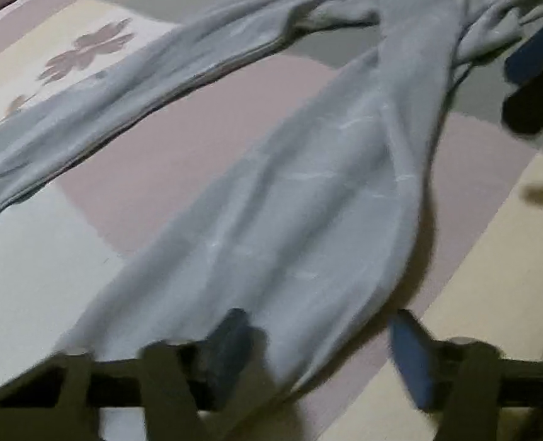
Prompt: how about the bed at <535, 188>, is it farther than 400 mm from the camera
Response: No

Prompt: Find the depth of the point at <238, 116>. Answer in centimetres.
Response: 26.7 cm from the camera.

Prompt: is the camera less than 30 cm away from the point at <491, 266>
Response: Yes

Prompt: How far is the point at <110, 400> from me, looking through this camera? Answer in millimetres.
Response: Its depth is about 94 mm.

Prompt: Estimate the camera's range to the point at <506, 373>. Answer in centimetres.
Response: 8.7 cm.

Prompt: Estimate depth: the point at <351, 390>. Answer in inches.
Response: I'd estimate 5.8 in.

